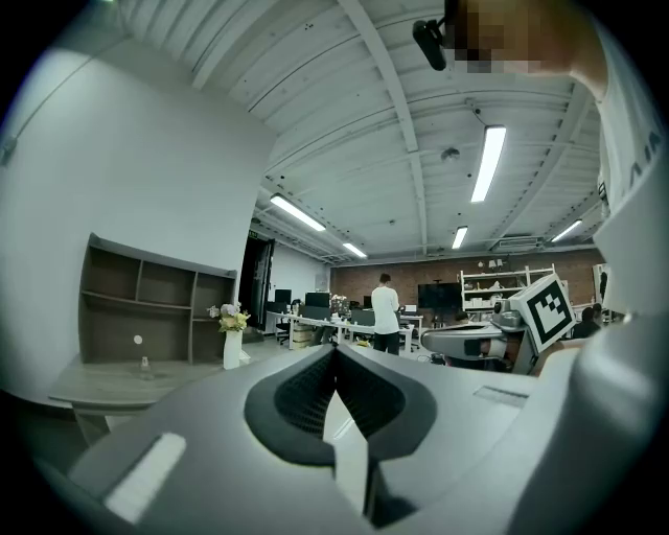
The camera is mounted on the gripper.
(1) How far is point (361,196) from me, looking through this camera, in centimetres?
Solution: approximately 261.4 centimetres
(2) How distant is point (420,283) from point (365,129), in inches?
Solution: approximately 180.3 inches
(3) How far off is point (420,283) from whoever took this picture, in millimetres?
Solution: approximately 4673 millimetres
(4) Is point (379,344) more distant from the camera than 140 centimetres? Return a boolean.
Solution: true
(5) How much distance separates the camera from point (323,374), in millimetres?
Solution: approximately 92 millimetres
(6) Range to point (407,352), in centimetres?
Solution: approximately 234.4 centimetres
